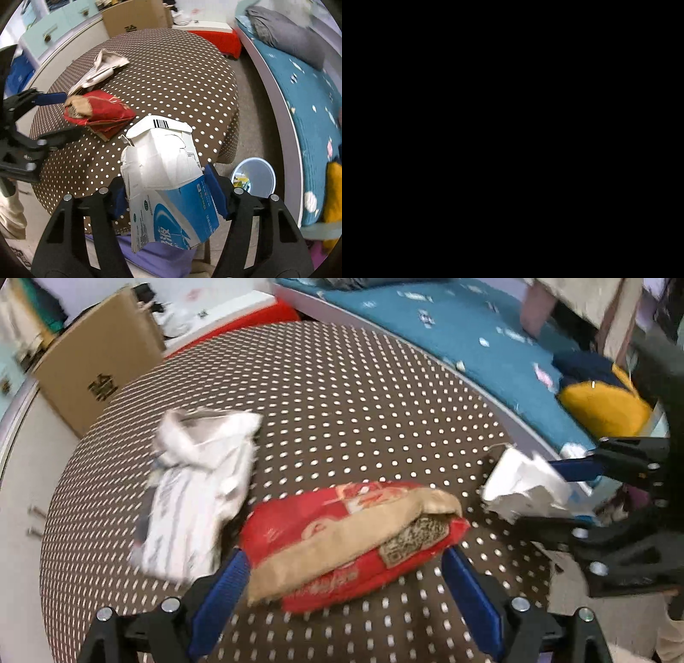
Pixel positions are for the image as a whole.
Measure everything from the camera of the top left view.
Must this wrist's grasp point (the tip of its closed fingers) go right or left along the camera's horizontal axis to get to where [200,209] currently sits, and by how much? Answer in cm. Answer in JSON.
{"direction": "right", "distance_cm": 2.0}

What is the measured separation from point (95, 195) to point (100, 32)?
118.1 centimetres

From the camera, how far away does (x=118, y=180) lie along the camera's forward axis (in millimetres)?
85

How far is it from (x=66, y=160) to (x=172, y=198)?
0.18 m

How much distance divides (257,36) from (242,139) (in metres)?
0.94

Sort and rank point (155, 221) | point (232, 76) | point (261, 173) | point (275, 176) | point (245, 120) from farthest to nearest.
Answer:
point (245, 120), point (275, 176), point (261, 173), point (232, 76), point (155, 221)

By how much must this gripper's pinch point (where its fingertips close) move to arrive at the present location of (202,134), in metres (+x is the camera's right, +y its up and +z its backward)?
(0.034, 0.034, -0.017)

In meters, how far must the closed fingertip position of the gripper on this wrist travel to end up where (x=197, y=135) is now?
0.05

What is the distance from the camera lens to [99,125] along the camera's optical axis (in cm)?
13.3

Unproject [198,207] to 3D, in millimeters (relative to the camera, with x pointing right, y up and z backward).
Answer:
(20, -56, -85)

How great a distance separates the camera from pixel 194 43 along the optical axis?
24.6 cm

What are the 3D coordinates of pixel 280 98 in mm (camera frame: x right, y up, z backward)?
(590, 180, -519)

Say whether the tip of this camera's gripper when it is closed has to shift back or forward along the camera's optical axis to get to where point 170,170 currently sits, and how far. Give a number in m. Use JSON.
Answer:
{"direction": "back", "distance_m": 0.042}

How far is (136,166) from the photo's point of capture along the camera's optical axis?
0.09 metres

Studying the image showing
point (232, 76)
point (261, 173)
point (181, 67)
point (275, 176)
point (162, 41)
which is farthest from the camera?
point (275, 176)

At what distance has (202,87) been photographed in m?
0.18

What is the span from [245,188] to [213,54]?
754mm

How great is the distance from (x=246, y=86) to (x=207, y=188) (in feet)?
4.08

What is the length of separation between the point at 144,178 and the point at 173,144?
34 mm

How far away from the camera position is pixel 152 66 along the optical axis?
0.22 metres

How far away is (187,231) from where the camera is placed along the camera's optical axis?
6.9cm

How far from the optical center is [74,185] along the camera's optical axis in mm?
135

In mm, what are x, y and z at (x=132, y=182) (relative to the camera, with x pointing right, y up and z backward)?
(-27, -35, -83)

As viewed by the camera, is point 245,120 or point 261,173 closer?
point 261,173

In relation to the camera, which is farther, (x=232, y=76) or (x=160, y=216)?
(x=232, y=76)

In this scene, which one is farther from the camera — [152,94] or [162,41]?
[162,41]

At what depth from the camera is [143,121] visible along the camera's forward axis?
0.10m
